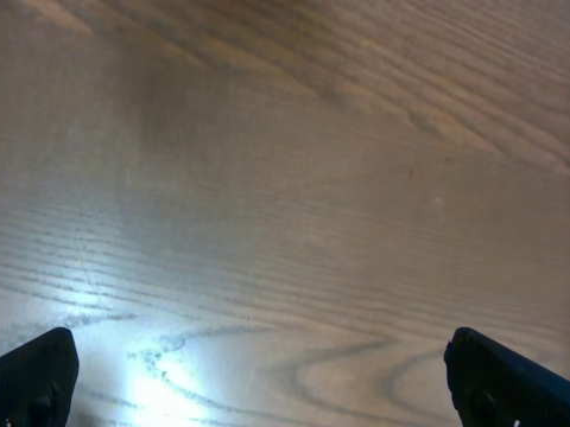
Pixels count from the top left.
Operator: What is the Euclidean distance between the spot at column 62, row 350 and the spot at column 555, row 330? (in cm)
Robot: 46.9 centimetres
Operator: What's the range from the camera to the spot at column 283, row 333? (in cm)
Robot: 31.0 centimetres
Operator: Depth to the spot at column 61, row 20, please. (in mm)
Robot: 231 millimetres
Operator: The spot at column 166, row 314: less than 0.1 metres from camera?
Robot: nope
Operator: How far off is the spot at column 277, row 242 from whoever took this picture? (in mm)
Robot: 299 millimetres
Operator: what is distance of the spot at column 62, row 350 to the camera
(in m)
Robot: 0.088 metres
